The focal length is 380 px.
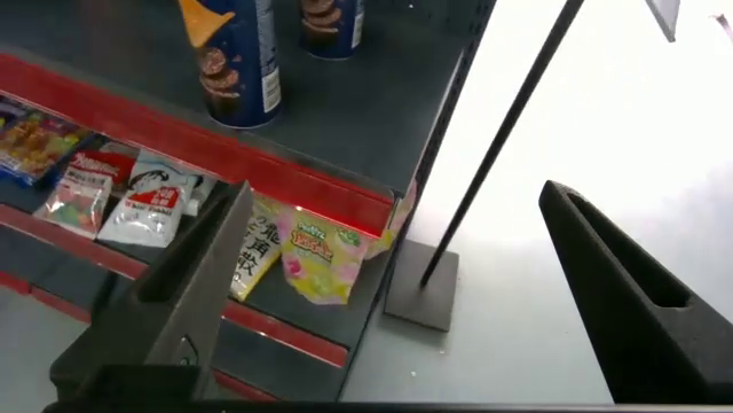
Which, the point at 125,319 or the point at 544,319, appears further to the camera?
the point at 544,319

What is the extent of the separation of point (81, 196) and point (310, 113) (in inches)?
24.49

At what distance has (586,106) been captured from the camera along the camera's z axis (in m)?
2.00

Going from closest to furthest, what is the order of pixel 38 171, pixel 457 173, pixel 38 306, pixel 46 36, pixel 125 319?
1. pixel 125 319
2. pixel 46 36
3. pixel 38 171
4. pixel 38 306
5. pixel 457 173

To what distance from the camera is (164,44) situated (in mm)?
380

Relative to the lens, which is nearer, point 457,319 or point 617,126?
point 457,319

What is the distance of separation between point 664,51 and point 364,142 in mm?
2886

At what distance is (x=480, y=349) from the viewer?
1.23 m

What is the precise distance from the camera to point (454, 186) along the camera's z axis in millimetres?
1604

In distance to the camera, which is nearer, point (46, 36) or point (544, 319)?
point (46, 36)

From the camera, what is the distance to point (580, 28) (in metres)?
2.37

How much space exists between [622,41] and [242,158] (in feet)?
9.32

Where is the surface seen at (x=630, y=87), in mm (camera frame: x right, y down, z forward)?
(1522, -692, 2118)

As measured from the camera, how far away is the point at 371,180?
0.30 meters

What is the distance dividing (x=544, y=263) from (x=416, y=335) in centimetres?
60.5

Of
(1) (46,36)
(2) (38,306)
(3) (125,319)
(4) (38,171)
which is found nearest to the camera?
(3) (125,319)

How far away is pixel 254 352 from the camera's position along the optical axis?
98.5cm

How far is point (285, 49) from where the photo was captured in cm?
40.1

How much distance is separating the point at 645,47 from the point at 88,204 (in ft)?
9.74

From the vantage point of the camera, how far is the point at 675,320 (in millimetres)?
70

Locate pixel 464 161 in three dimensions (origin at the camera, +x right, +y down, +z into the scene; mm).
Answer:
(451, -213, 1686)

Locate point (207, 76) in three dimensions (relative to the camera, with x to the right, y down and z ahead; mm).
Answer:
(-117, -99, 278)

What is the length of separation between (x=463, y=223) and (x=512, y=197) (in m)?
0.28
